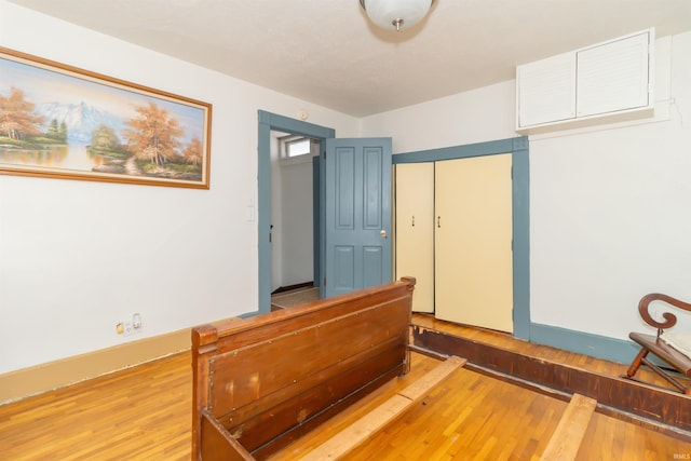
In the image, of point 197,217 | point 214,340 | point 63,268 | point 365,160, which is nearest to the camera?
point 214,340

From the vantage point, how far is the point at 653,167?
102 inches

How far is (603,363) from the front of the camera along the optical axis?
2.72 meters

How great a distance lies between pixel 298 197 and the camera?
5.55 meters

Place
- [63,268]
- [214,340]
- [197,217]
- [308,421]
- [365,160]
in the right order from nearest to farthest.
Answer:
[214,340] → [308,421] → [63,268] → [197,217] → [365,160]

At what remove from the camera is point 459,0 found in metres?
2.08

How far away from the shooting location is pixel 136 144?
2.62 metres

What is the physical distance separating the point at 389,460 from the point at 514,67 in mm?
3294

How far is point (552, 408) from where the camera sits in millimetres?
2033

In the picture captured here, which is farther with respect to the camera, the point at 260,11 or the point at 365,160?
the point at 365,160

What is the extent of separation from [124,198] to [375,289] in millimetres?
2115

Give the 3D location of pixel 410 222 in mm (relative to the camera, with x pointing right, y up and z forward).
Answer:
(810, 94, 4051)

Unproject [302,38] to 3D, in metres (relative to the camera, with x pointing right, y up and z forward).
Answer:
(-0.33, 1.48, 2.51)

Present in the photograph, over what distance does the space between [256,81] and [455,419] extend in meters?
3.37

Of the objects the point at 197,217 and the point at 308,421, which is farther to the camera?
the point at 197,217

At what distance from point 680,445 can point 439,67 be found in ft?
10.0

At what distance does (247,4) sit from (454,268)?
3.10 meters

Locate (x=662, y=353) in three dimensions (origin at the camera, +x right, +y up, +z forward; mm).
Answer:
(1977, -768, 2037)

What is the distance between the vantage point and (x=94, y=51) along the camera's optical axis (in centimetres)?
243

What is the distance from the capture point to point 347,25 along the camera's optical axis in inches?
92.3

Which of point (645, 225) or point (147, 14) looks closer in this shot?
point (147, 14)

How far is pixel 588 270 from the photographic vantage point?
9.51 feet

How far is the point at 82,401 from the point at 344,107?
3.75m
